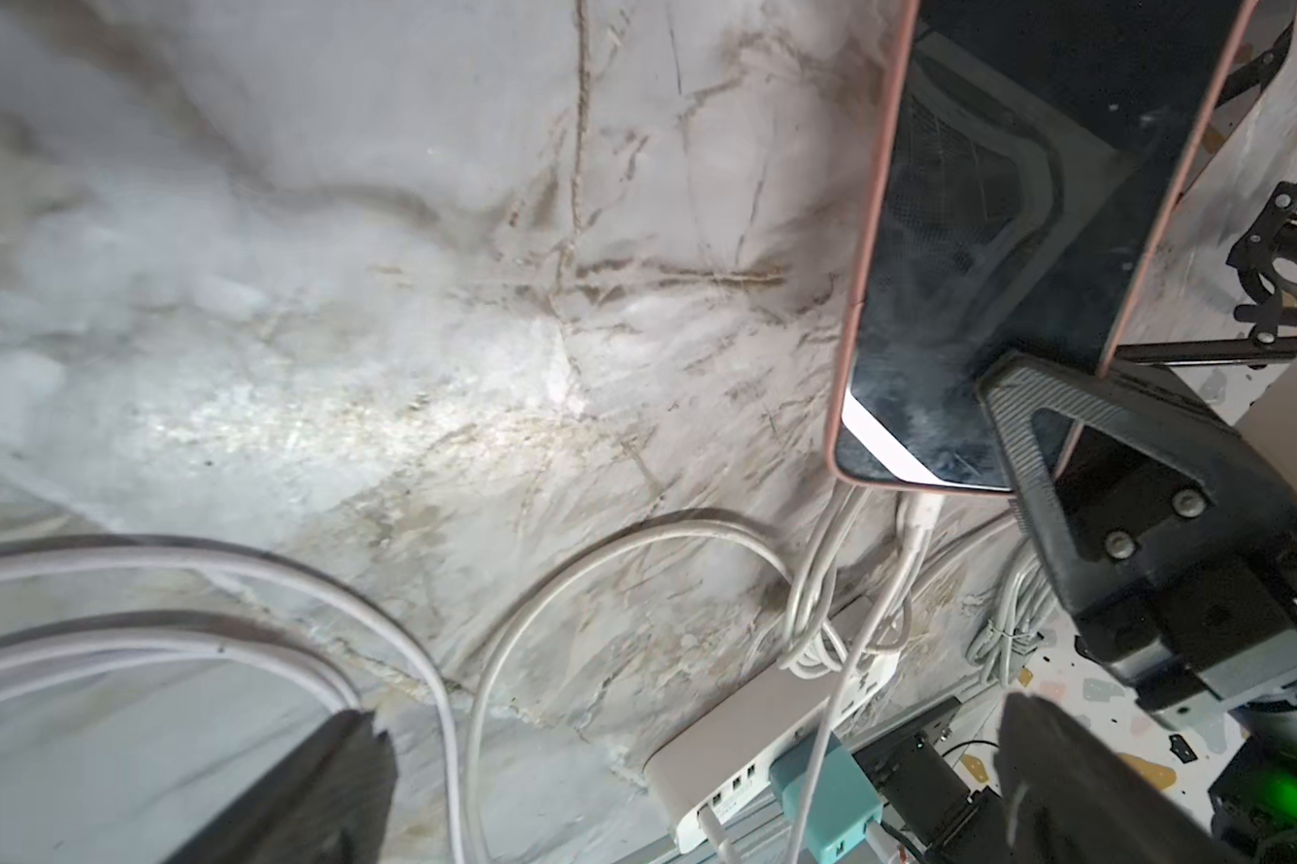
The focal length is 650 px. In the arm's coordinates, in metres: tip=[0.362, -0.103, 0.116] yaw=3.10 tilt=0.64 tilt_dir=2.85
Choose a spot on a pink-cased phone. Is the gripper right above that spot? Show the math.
Pink-cased phone: at (896, 74)
Going straight down, the gripper lands at: (458, 381)
Error right in the image ≈ 0.104 m
Error up in the image ≈ 0.060 m
Image right, in the arm's axes = (cos(yaw), sin(yaw)) = (cos(3.10), sin(3.10)) = (-0.999, 0.042)
Image up, in the arm's axes = (-sin(yaw), cos(yaw)) = (-0.042, -0.999)
Move = error right * image right + error up * image up = 0.104 * (-0.999, 0.042) + 0.060 * (-0.042, -0.999) = (-0.106, -0.056) m
Goal = tip + move = (0.362, -0.103) + (-0.106, -0.056) = (0.256, -0.159) m
Distance to move = sqrt((-0.106)^2 + (-0.056)^2) = 0.120 m
Lined up (within 0.02 m)? 0.120 >= 0.02, so no
